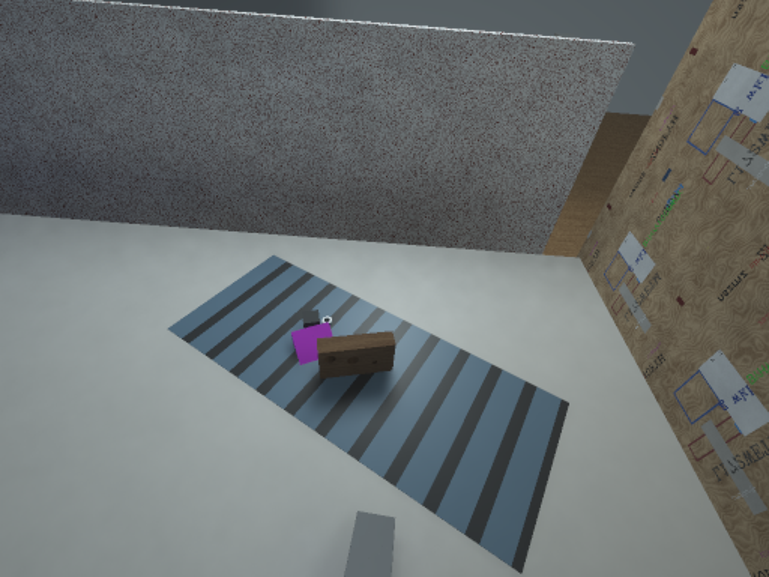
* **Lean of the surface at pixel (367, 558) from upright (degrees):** 57°
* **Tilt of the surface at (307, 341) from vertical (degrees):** 67°
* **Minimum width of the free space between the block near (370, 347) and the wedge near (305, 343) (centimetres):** 0.9 centimetres
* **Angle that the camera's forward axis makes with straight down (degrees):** 47°
